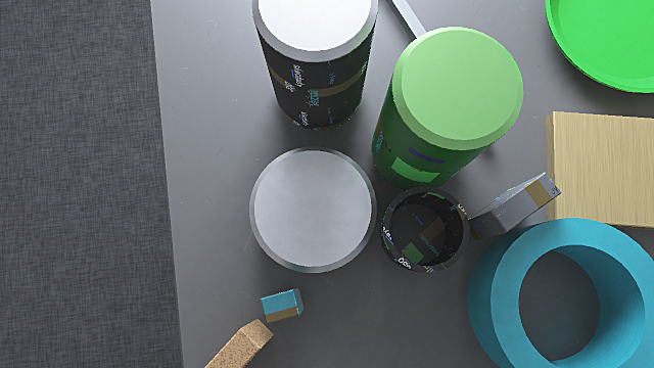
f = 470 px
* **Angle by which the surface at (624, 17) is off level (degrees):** 0 deg
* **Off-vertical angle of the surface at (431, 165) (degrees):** 0 deg
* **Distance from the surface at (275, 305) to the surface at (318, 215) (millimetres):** 65 mm
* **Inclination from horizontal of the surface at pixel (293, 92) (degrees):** 90 deg
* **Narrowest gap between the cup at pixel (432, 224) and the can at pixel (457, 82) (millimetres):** 3 mm
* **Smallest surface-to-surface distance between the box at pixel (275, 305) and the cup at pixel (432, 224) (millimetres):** 64 mm
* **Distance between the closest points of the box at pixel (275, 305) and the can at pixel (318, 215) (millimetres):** 11 mm
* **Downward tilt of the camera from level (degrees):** 79 deg
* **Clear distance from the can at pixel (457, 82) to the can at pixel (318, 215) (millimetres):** 14 mm
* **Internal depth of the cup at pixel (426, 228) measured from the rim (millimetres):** 38 mm
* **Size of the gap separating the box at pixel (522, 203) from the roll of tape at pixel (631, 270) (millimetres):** 8 mm
